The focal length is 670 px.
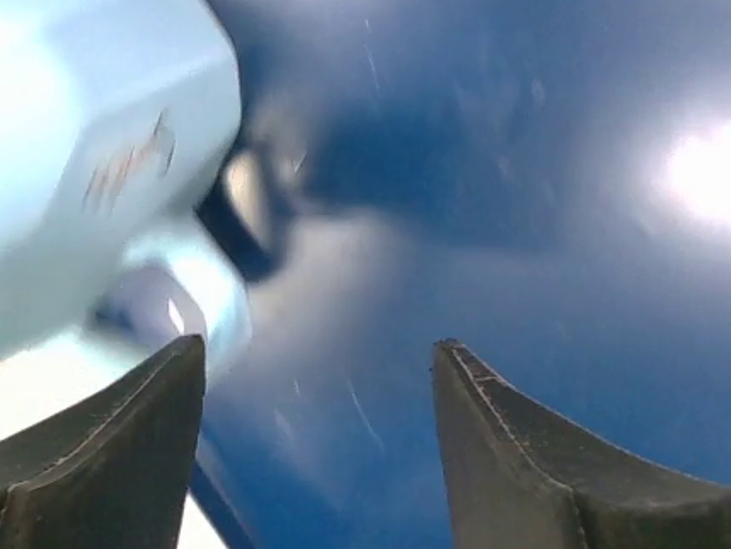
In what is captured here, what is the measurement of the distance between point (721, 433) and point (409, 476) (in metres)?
0.103

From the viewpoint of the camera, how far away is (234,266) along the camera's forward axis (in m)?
0.208

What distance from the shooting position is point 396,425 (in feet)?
0.748

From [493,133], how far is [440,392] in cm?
8.0

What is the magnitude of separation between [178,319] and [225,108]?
76 millimetres

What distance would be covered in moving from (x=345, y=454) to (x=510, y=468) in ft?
0.532

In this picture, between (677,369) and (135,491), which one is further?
(677,369)

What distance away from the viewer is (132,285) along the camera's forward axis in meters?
0.214

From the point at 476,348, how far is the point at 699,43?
0.343 feet

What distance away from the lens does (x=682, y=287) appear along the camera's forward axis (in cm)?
19.6

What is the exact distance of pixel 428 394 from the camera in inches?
8.72

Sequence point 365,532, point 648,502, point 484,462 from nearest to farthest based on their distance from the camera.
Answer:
point 648,502
point 484,462
point 365,532

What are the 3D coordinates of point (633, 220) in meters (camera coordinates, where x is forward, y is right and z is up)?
(0.189, 0.075, 0.015)

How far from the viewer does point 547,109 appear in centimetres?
17.9

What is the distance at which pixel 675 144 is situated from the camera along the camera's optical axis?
0.179 meters

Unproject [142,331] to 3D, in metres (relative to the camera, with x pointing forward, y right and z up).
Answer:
(0.220, -0.075, -0.019)

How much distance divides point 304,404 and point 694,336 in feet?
0.411

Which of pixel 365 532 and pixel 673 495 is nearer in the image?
pixel 673 495

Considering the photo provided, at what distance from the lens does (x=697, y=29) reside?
0.546 feet

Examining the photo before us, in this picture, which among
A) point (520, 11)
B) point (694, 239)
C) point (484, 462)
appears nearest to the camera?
point (484, 462)

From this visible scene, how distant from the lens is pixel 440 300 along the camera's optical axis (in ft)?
0.677

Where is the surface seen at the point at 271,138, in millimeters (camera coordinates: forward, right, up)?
(189, -27, 39)

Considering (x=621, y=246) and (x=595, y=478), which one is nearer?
(x=595, y=478)
